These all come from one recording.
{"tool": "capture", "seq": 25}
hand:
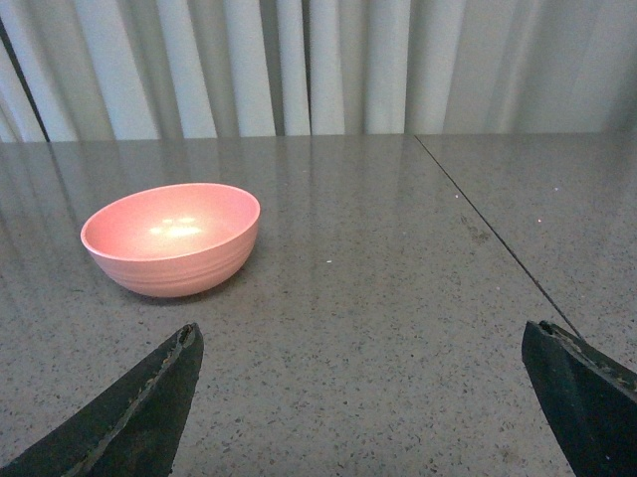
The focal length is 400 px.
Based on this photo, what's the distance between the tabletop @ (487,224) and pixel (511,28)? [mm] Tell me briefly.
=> Looks like 444 millimetres.
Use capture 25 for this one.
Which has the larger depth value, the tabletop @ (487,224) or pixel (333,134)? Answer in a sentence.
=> Pixel (333,134) is deeper.
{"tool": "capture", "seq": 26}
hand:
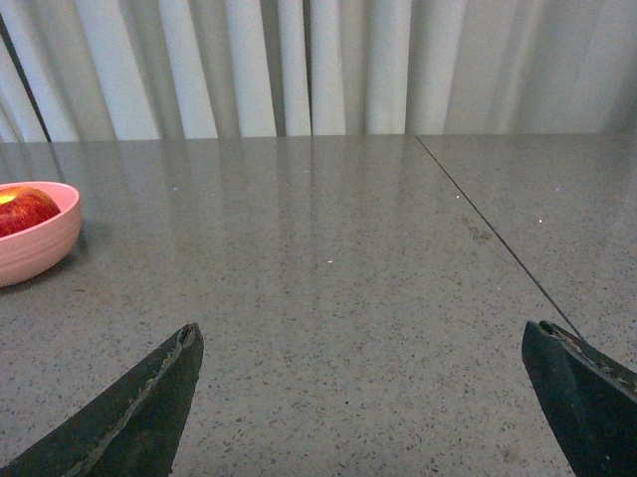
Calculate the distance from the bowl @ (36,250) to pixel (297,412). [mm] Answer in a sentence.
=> My estimate is 236 millimetres.
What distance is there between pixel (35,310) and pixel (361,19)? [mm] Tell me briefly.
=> Roughly 616 millimetres in a straight line.
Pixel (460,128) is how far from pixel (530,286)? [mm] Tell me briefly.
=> approx 498 millimetres
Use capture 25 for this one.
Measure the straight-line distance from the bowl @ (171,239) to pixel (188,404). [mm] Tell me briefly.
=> About 300 millimetres.
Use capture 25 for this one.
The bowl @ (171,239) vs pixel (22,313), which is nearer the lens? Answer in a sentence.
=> Pixel (22,313) is closer.
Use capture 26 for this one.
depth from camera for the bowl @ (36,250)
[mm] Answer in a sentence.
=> The depth is 300 millimetres.
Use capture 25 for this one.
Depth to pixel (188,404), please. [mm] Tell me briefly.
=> 91 millimetres from the camera.
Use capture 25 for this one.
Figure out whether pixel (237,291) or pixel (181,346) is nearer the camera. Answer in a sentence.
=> The closer one is pixel (181,346).
